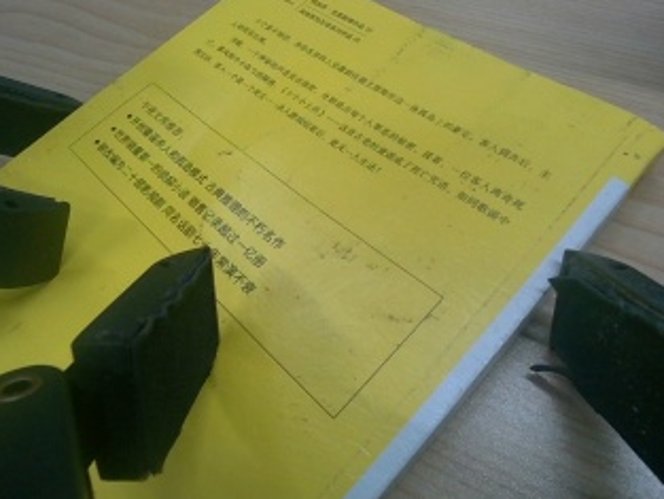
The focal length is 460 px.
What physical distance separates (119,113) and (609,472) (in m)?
0.159

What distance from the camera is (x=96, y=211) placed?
119 mm

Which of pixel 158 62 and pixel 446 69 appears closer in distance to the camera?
pixel 446 69

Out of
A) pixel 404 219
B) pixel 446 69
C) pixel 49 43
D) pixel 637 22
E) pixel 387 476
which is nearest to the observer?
pixel 387 476

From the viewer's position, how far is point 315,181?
12.1cm

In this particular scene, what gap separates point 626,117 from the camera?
0.375 ft

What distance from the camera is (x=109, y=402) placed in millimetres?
61

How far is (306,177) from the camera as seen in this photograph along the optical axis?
4.81 inches

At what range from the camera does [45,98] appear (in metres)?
0.150

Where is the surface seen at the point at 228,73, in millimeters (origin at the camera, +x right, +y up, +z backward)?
(-33, 56, -147)

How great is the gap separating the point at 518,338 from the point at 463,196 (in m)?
0.036

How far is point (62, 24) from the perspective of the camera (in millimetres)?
239

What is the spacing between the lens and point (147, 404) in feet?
0.208

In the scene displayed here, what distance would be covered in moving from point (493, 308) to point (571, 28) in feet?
0.394

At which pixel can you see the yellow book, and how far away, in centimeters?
[321,232], 10.0 centimeters

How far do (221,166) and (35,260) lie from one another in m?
0.049

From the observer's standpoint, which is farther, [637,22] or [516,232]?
[637,22]

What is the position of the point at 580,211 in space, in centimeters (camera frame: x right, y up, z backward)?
(5.7, 0.9, -10.4)
